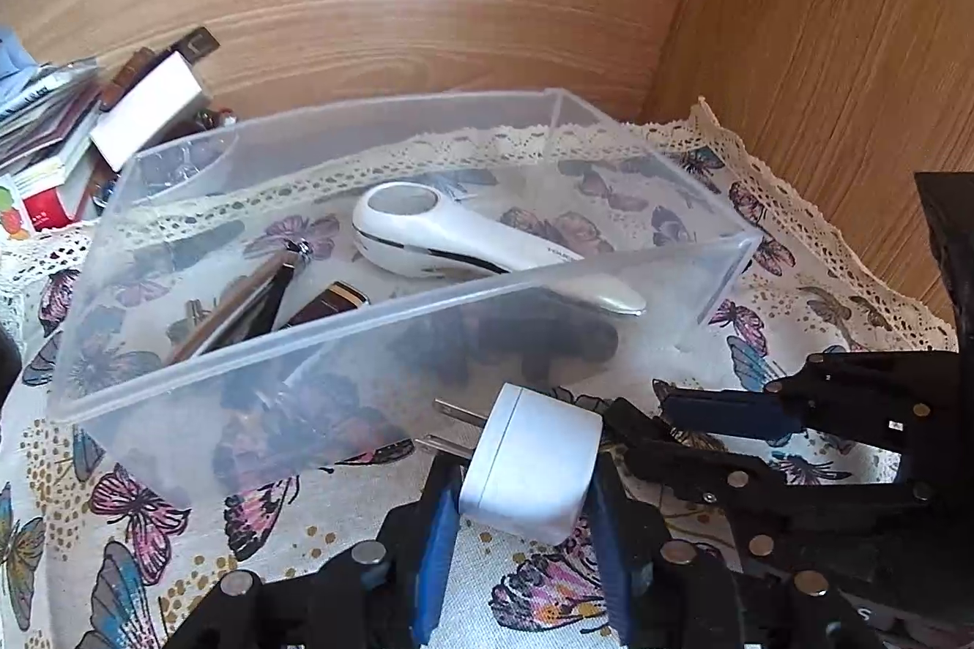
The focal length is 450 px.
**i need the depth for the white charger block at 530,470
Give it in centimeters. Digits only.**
10.4

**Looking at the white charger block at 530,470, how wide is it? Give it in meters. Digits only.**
0.029

